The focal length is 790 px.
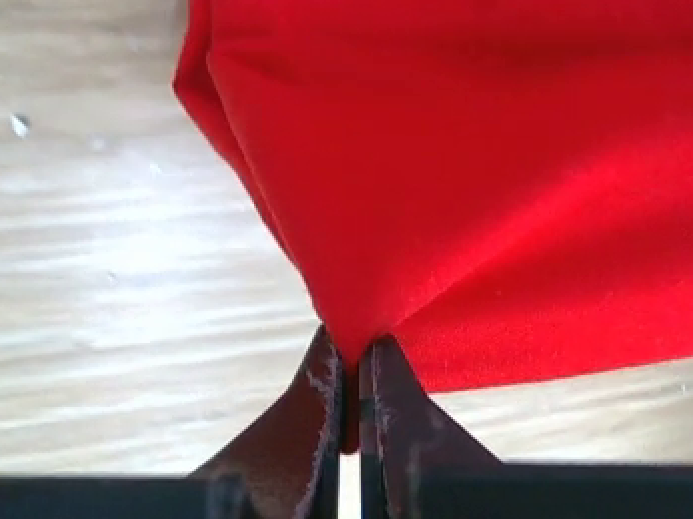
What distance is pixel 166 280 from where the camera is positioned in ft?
0.958

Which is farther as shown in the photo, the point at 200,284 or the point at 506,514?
the point at 200,284

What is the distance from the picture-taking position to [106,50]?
10.14 inches

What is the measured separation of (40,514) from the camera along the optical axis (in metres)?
0.033

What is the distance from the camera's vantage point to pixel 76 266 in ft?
0.920

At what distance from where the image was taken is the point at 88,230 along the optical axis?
27.7 cm

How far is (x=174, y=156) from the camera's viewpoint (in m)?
0.276

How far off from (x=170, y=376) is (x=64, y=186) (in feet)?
0.275

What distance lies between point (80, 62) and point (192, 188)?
5.6 centimetres

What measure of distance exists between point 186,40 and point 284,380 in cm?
14.0

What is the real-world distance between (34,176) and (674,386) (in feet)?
1.025

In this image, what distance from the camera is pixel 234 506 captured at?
0.036 metres

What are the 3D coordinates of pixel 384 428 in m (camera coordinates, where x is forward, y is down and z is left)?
(0.095, 0.020, -0.005)

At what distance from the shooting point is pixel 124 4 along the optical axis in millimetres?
254

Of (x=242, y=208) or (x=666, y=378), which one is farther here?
(x=666, y=378)

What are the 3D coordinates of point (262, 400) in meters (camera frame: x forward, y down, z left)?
(0.323, 0.058, 0.034)

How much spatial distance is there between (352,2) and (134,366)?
0.511 ft

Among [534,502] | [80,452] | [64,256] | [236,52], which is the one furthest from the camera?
[80,452]

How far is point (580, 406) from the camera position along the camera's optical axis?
376 mm

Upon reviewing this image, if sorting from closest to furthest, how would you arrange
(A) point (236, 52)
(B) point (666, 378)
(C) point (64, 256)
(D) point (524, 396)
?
(A) point (236, 52), (C) point (64, 256), (D) point (524, 396), (B) point (666, 378)

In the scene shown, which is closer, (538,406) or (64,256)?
(64,256)

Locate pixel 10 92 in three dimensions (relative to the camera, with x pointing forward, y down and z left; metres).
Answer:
(0.254, -0.053, 0.107)
